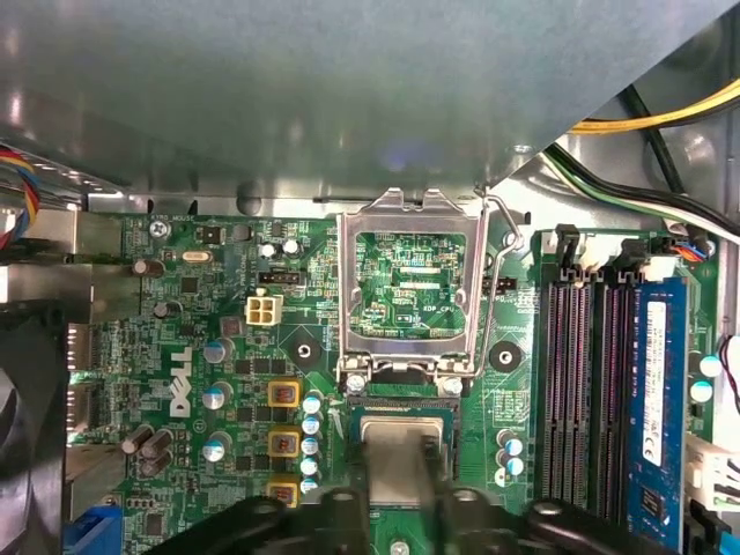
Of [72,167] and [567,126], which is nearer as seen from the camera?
[567,126]

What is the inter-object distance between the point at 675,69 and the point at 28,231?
0.246 meters

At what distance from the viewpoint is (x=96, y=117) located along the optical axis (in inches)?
3.65

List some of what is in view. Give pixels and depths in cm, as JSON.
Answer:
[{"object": "cpu", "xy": [400, 446], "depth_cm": 15.8}]

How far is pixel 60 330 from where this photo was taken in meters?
0.116

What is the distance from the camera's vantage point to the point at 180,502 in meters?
0.172

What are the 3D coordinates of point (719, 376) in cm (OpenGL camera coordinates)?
(13.9, -3.7, -17.9)

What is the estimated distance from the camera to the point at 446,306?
0.567 ft

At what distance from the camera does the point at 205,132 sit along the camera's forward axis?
0.330ft

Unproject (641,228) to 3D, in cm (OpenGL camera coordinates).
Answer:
(10.7, 2.2, -17.9)

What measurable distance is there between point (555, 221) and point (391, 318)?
0.076m

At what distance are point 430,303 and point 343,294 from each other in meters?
0.036

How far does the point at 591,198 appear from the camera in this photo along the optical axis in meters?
0.180

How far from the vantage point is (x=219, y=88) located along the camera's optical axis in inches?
3.02

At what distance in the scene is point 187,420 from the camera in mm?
172

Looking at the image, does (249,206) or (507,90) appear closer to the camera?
(507,90)

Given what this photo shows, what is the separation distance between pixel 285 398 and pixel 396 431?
0.042 m

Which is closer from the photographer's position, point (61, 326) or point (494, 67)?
point (494, 67)
